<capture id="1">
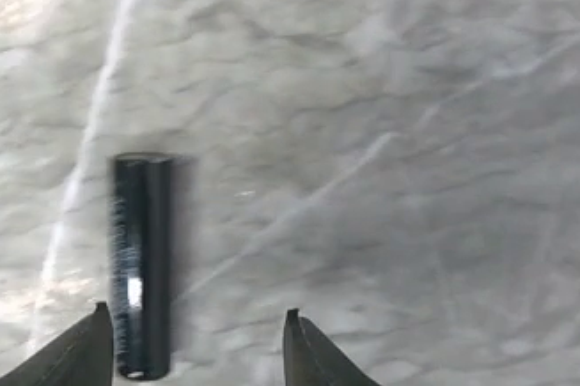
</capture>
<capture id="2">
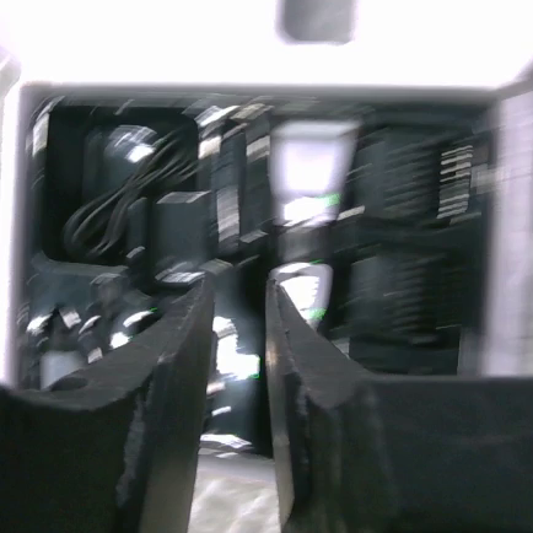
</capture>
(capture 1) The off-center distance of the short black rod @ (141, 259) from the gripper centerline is 17 millimeters to the left.
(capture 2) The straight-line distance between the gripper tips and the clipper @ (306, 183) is 122 millimeters.
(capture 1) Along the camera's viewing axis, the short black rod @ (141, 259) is 198 millimeters out.
